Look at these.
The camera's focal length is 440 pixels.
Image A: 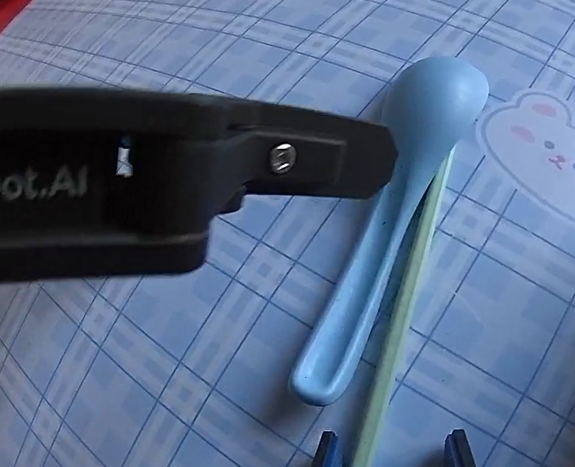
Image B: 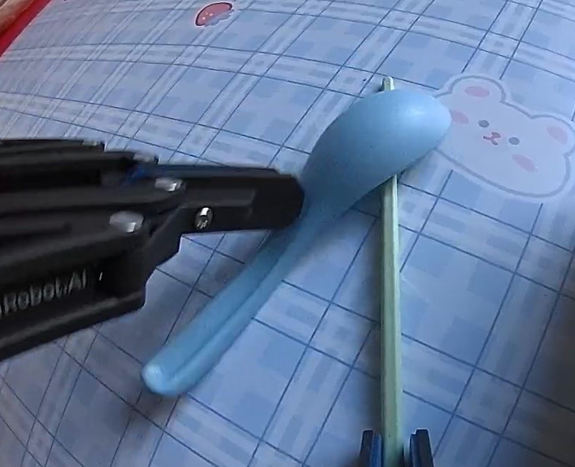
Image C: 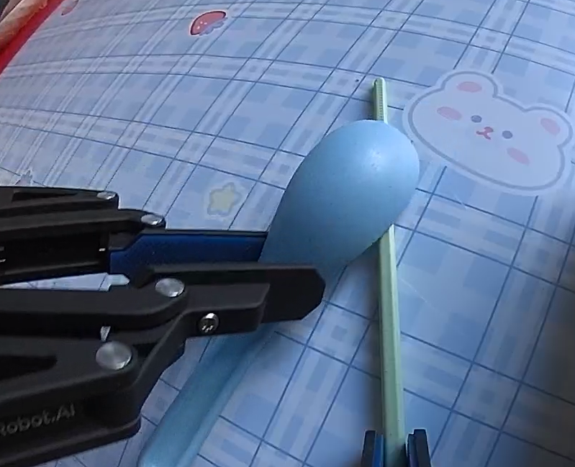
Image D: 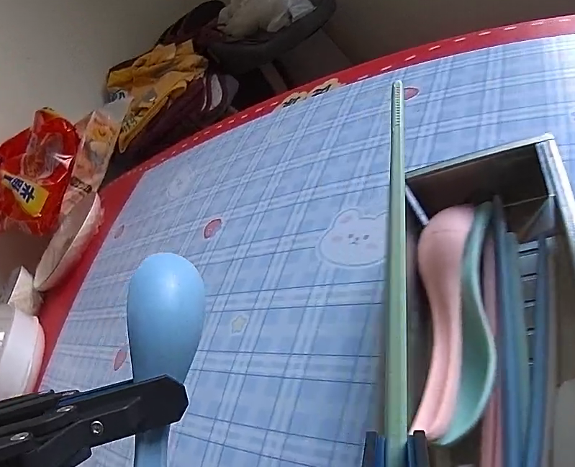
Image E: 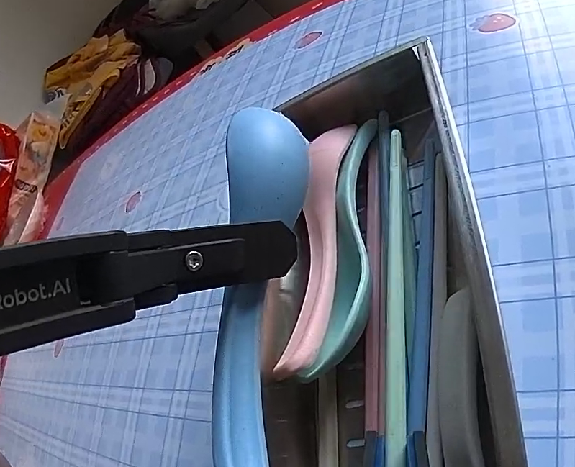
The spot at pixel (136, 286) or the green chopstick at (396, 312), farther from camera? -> the green chopstick at (396, 312)
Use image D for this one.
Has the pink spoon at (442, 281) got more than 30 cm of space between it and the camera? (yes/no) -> no
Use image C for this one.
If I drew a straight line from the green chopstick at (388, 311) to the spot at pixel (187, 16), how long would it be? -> 24.7 cm
